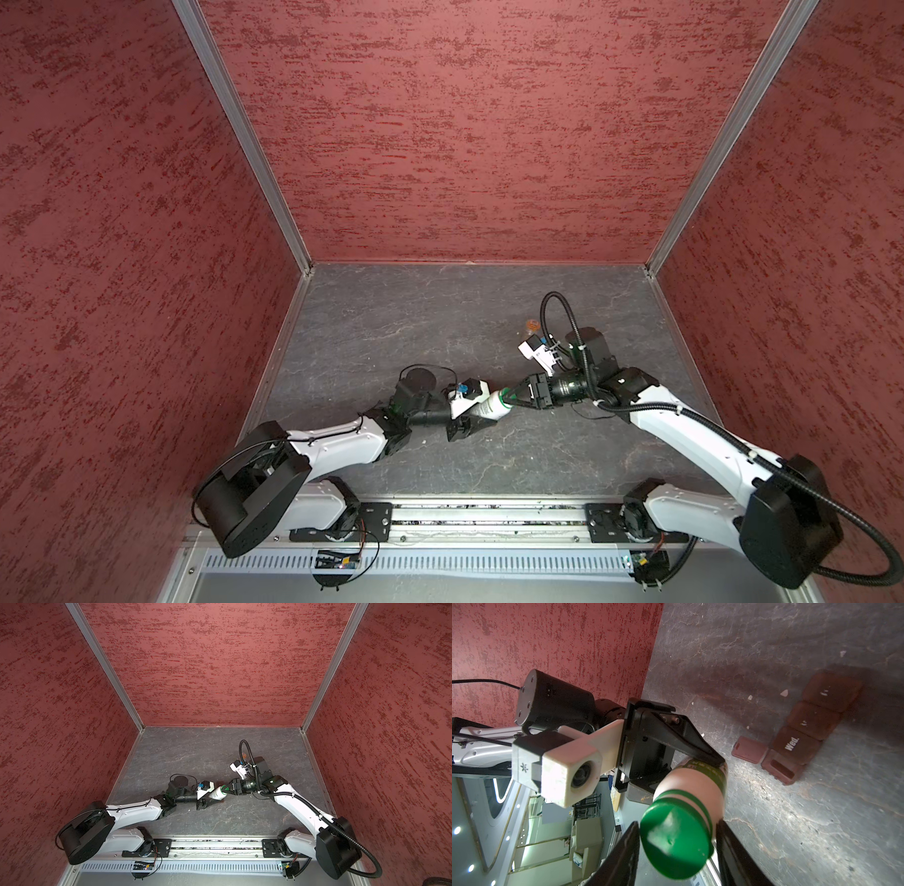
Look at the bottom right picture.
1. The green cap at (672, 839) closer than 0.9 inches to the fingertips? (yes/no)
yes
